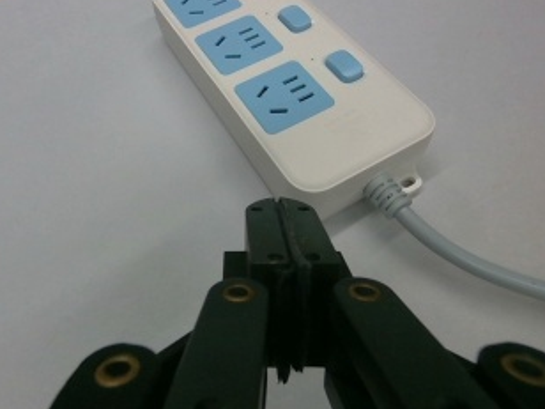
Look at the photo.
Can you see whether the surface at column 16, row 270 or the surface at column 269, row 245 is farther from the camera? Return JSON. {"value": "surface at column 16, row 270"}
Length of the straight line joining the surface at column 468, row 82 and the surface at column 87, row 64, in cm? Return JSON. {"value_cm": 22.5}
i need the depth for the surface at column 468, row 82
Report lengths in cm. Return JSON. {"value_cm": 21.9}
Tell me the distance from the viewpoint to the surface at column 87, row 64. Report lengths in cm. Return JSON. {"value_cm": 23.2}
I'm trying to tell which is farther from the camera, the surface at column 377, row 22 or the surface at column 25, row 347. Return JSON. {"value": "surface at column 377, row 22"}
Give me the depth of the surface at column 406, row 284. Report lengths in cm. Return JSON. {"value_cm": 16.3}
